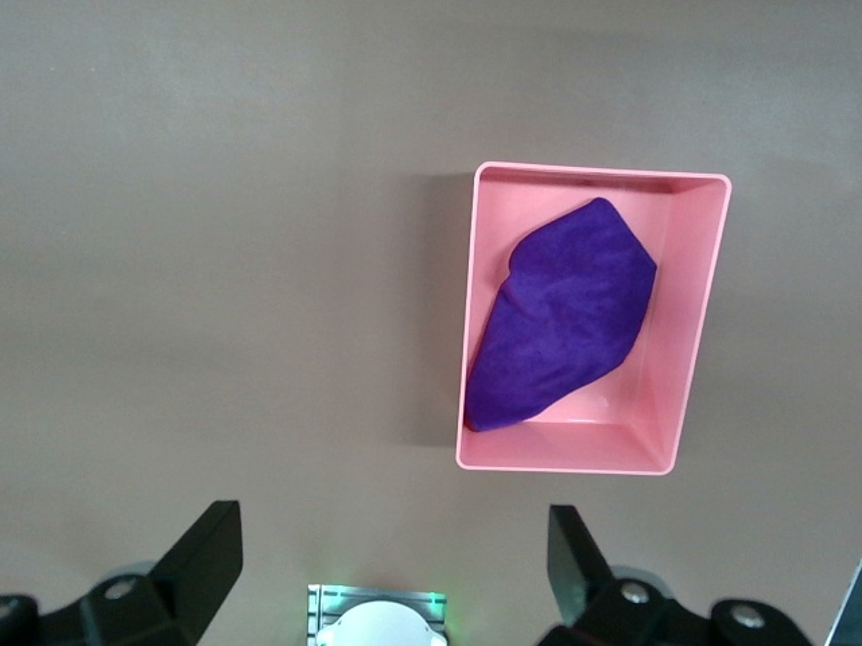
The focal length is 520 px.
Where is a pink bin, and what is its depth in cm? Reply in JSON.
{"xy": [617, 424], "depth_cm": 66.4}
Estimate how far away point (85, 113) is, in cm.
54.9
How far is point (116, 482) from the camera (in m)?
0.681
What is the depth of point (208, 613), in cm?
12.8
